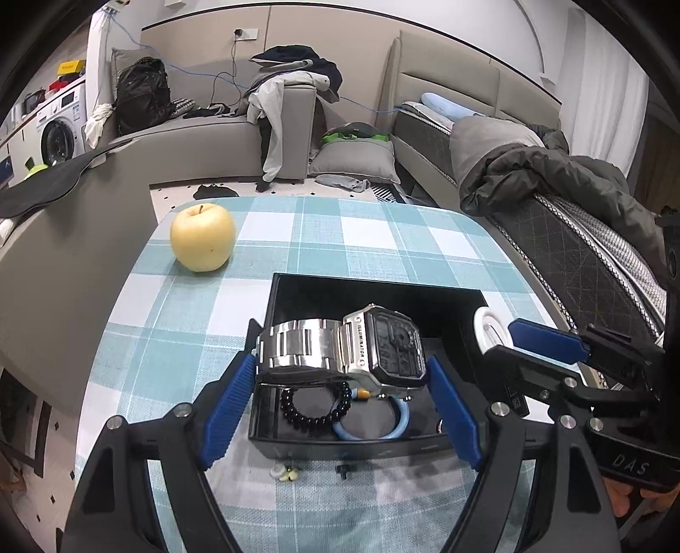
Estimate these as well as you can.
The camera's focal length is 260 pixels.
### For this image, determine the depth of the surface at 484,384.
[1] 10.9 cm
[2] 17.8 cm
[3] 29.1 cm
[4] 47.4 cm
[2]

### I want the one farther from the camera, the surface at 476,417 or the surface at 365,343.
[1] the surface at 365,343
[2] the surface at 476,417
[1]

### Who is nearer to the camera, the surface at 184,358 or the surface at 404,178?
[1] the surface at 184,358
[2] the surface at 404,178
[1]

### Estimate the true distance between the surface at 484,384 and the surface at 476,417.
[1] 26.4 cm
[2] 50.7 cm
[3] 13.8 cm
[3]

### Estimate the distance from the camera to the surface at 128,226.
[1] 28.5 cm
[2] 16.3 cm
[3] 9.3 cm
[1]

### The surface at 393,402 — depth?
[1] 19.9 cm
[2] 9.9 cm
[1]

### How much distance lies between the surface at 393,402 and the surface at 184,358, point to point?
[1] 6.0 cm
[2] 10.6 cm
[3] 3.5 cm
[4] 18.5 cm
[4]

